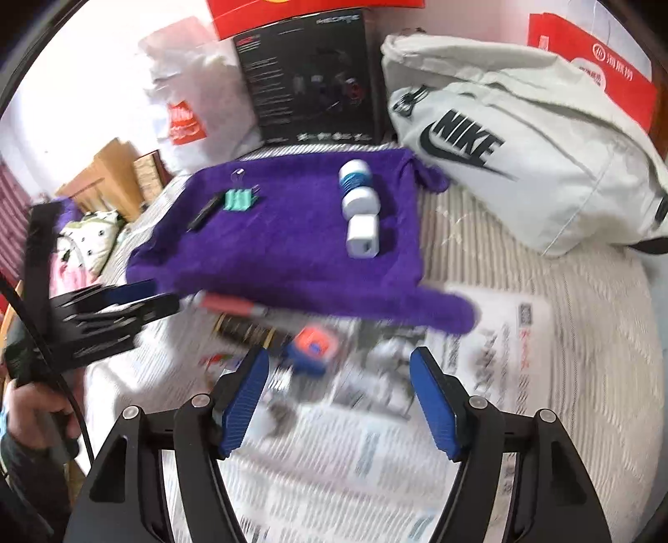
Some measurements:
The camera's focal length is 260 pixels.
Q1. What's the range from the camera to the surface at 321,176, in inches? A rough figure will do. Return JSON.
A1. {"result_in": 13}

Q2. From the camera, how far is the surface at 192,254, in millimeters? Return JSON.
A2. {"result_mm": 289}

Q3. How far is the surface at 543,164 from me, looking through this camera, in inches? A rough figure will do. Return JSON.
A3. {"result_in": 6}

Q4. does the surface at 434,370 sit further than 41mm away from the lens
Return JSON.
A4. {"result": true}

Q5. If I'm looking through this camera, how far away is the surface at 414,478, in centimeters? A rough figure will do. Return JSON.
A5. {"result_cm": 14}

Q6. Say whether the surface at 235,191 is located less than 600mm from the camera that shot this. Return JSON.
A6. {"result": true}

